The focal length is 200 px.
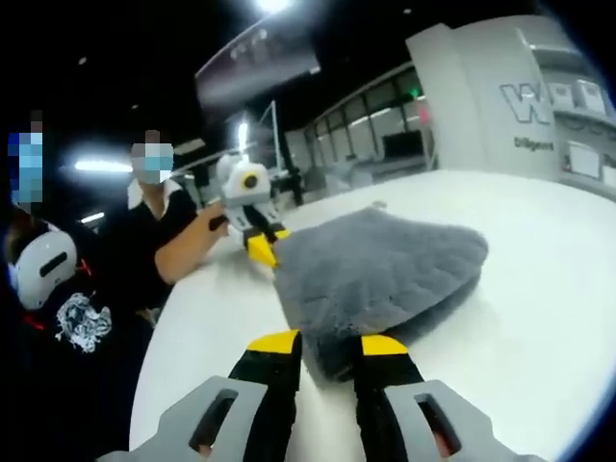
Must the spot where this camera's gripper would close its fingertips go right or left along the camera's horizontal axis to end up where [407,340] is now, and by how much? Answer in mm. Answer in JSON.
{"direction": "right", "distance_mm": 56}

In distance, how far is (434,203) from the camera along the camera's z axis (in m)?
0.42

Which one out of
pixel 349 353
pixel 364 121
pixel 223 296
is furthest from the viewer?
pixel 364 121

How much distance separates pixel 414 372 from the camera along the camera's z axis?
6.2 cm

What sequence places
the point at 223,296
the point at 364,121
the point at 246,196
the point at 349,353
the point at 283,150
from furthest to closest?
the point at 364,121
the point at 283,150
the point at 246,196
the point at 223,296
the point at 349,353

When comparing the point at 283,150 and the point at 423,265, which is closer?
the point at 423,265

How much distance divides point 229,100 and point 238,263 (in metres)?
0.69

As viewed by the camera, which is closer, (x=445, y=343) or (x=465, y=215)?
(x=445, y=343)

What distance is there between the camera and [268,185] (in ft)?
1.05

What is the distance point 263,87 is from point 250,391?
0.78 m

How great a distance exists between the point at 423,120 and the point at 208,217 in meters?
2.86

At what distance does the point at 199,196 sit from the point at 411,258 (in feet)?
14.71

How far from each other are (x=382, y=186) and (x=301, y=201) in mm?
335

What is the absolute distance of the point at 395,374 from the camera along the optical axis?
63 millimetres

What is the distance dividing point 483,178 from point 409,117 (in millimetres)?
3203

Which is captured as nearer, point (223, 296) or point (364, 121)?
point (223, 296)

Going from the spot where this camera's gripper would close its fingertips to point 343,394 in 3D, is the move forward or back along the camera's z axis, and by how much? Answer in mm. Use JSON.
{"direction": "back", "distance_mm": 24}

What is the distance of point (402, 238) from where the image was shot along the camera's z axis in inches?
6.51

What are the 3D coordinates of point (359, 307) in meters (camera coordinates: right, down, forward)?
(0.023, 0.040, 0.112)

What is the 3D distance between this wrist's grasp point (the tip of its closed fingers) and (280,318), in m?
0.09

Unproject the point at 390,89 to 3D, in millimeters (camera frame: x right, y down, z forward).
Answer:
(1335, -2817, 2937)

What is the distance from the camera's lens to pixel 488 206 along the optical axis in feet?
1.07

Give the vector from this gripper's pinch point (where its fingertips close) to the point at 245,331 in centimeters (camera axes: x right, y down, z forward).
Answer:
(-8.5, 3.8, 5.3)

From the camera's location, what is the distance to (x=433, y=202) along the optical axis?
16.93 inches

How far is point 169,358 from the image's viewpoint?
0.477 ft

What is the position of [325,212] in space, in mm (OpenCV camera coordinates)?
(17, -73, 554)

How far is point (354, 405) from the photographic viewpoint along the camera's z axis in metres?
0.09
